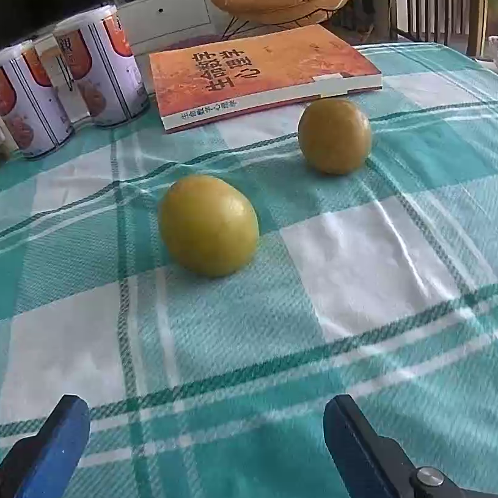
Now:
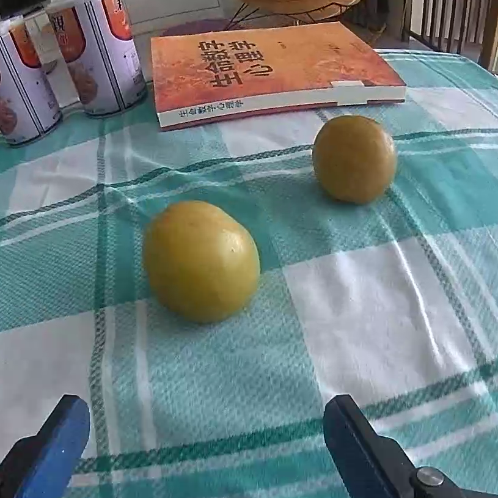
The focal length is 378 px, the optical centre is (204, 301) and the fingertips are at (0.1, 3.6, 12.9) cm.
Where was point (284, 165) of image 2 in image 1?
[276, 151]
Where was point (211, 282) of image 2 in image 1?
[219, 242]
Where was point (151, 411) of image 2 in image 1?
[173, 353]
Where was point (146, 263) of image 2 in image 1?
[162, 237]
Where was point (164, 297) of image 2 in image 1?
[178, 260]
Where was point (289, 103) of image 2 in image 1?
[277, 99]
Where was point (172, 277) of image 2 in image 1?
[184, 241]
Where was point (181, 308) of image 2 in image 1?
[194, 267]
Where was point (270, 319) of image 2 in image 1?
[272, 270]
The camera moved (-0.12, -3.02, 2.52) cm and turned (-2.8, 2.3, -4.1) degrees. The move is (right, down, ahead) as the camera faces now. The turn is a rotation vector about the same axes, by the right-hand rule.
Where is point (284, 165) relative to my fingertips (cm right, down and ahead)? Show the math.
Same point in image 1: (276, 151)
Lens distortion: too large to triangulate
Depth ≈ 22.2 cm
Right of the camera ≈ 5.0 cm
Down from the camera ≈ -8.5 cm
Offset = (right, down, depth) - fingertips = (5.0, -8.5, 22.2) - (0.1, 3.6, 12.9) = (4.9, -12.1, 9.3) cm
Would closing now pinch that exact spot? no
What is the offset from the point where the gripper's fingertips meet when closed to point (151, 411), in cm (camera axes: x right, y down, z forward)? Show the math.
Same point in image 1: (173, 353)
Lens distortion: small
Without the rotation = (173, 353) rotated by (2.8, -2.3, 4.1) degrees = (155, 332)
Disparity in y = 332 - 411 = -79 px
Pixels from centre = 332 - 301 = 31 px
Depth = (focal length · move down - pixels from centre · move ahead) / disparity = (378 · (-3.02) - 31 · 2.52) / (-79) = (-1141.56 - 78.12) / (-79) = -1219.68 / (-79) = 15.4 cm
Right of the camera ≈ -2.3 cm
Down from the camera ≈ 4.7 cm
Offset = (right, down, depth) - fingertips = (-2.3, 4.7, 15.4) - (0.1, 3.6, 12.9) = (-2.4, 1.1, 2.5) cm
Would closing now pinch that exact spot? no
